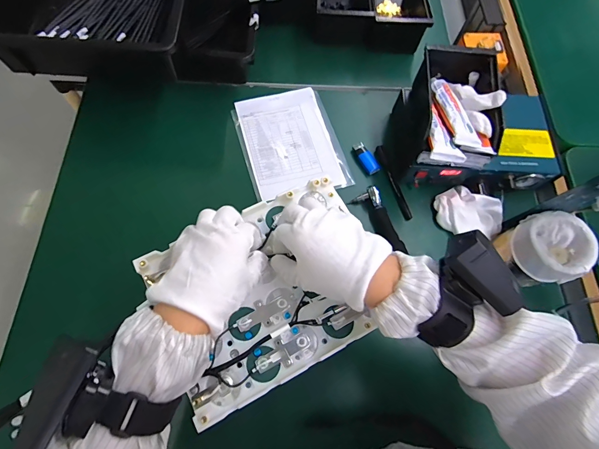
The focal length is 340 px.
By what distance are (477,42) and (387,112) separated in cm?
21.5

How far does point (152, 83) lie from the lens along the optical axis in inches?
23.56

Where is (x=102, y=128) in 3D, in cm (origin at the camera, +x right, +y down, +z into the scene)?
(-34.3, -16.7, 56.7)

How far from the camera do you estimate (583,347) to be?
0.30 metres

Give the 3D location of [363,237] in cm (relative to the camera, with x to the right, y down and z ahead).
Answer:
(5.6, 1.2, 30.2)

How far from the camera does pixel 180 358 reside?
0.782ft

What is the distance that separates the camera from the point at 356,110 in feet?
2.03

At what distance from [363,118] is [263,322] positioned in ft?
1.41

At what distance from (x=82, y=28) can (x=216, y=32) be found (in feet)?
0.70

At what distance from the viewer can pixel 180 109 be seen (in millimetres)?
592

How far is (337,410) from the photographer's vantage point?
1.428 feet

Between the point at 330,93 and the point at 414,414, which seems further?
the point at 330,93

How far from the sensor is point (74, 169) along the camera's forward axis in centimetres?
53.1

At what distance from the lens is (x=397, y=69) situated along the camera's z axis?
0.65 metres

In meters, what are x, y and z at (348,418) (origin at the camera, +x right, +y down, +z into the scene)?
(0.062, 0.249, 0.432)

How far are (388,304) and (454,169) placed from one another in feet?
1.06

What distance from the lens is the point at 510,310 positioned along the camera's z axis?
10.68 inches

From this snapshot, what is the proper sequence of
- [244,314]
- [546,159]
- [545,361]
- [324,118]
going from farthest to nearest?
1. [324,118]
2. [546,159]
3. [244,314]
4. [545,361]

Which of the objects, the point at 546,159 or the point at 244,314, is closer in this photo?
the point at 244,314

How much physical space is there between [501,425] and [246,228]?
0.903 ft

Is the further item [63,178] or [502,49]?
[502,49]

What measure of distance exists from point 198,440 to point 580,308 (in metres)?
0.54

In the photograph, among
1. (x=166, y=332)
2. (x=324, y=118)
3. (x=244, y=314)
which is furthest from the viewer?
(x=324, y=118)
